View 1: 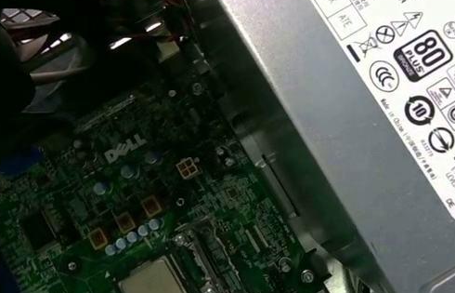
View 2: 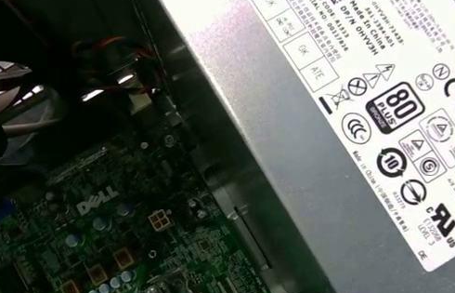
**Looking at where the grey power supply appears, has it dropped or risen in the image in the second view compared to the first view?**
Dropped.

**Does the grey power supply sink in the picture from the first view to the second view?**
Yes.

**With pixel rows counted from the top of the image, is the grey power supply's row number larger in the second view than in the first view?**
Yes.

